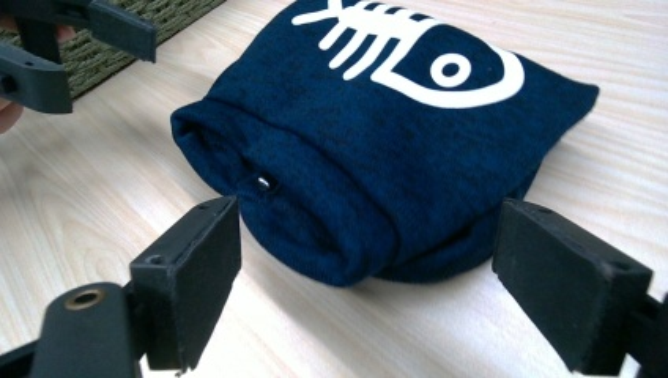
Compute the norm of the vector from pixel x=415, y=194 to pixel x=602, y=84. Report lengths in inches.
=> 6.5
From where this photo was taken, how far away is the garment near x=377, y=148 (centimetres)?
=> 15.7
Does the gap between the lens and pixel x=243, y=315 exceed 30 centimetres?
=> Nope
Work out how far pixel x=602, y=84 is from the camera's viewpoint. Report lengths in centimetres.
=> 21.2
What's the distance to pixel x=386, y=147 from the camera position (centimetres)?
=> 15.7
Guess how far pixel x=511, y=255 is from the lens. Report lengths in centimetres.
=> 8.7
